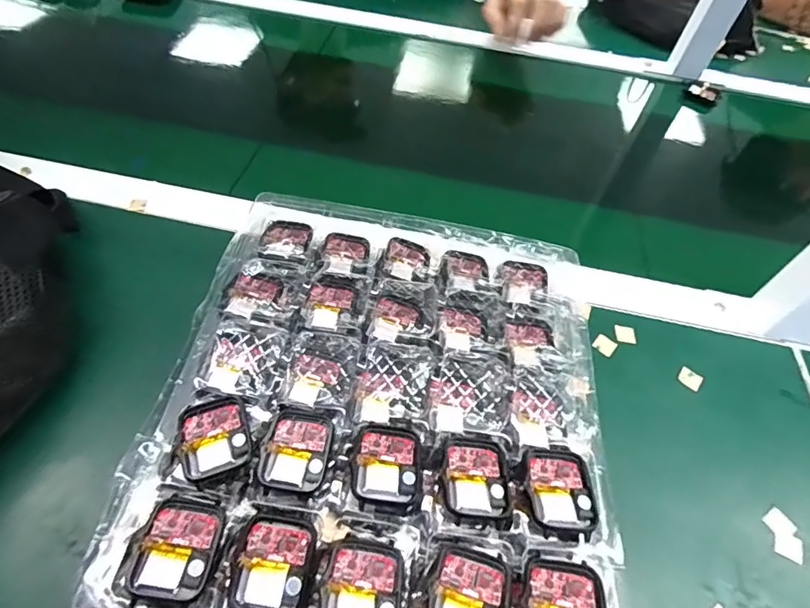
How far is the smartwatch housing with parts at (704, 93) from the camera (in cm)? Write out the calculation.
Edges: (686, 87), (719, 100)
Physical span ≈ 5.0 cm
Span in the image = sqrt((719 - 686)^2 + (100 - 87)^2) = 35 px
Focal length ≈ 490 px
Depth = focal length * physical span / span in the image = 490 * 5.0 / 35 = 70.0 cm
